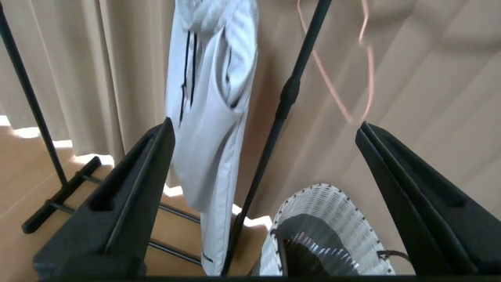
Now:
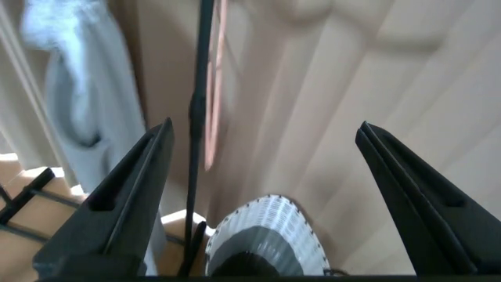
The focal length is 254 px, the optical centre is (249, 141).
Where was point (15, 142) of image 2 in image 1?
[74, 127]
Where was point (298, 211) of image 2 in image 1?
[348, 199]
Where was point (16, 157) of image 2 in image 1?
[70, 144]
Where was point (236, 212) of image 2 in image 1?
[294, 196]
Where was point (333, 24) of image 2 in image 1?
[411, 23]
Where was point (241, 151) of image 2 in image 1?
[299, 140]
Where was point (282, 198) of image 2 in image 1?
[332, 187]
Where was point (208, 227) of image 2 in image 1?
[247, 218]
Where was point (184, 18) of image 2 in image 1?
[271, 15]
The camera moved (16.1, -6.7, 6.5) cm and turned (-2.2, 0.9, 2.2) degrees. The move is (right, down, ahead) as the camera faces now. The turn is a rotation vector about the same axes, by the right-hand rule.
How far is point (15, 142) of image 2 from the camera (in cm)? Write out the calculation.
Match in image 1: (74, 127)
Lens distortion: too large to triangulate
Depth ≈ 94.3 cm
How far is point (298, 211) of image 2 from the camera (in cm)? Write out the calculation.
Match in image 1: (348, 199)
Lens distortion: small
Without the rotation = (348, 199) rotated by (2.2, -0.9, -2.2) degrees = (345, 185)
Shift in x = 345 − 298 = 47 px
Pixels from centre = 345 − 249 = 96 px
Depth = (focal length × move right − pixels from centre × move ahead) ÷ shift = (254 × 16.1 − 96 × 6.5) ÷ 47 = (4089.4 − 624) ÷ 47 = 3465.4 ÷ 47 = 73.7 cm
